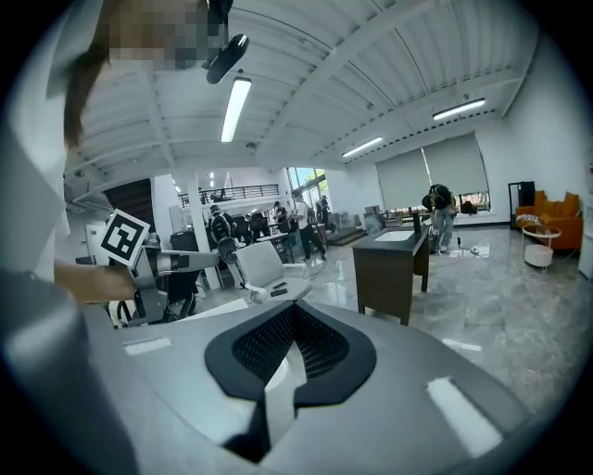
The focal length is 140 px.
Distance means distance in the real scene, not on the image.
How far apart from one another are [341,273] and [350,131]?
10.371ft

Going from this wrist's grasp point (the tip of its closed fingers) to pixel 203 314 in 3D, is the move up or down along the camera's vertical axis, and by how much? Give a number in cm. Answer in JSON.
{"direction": "down", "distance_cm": 50.2}

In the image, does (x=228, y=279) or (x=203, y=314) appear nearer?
(x=203, y=314)

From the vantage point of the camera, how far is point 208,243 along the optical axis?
2.557 meters

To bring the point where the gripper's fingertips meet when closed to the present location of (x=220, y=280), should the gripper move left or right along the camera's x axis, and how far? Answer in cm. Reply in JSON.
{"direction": "left", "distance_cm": 150.4}

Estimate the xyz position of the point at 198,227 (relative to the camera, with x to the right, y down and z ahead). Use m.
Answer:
(-1.992, -0.098, 2.470)

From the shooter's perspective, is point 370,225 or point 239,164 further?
point 370,225

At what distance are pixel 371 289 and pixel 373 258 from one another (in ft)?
0.922

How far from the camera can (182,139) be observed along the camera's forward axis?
64.62 inches

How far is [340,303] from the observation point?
148.6cm

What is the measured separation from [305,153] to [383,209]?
3063mm

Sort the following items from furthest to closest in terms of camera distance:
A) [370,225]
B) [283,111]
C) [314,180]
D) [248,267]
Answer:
1. [314,180]
2. [370,225]
3. [283,111]
4. [248,267]

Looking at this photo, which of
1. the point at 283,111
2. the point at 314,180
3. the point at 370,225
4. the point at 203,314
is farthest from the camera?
the point at 314,180

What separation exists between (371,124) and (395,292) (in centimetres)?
334.3

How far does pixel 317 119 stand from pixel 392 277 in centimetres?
285.7

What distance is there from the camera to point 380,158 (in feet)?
12.522

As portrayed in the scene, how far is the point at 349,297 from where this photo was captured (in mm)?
1564

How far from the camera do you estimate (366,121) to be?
7.880 feet

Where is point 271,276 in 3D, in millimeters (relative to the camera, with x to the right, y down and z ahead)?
(-281, 453, 1413)

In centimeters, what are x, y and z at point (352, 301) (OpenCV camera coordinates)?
(63.1, 80.2, 146.3)

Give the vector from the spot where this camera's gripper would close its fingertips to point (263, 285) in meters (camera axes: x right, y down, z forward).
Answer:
(-0.340, 0.479, 1.237)

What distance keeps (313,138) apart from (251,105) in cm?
174.5

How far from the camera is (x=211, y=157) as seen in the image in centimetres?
260.3

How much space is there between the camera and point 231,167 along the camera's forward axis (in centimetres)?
286.8

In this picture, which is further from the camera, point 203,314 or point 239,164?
point 239,164

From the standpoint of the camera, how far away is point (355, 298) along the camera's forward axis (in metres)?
1.515

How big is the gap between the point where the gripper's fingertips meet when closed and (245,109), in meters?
2.595
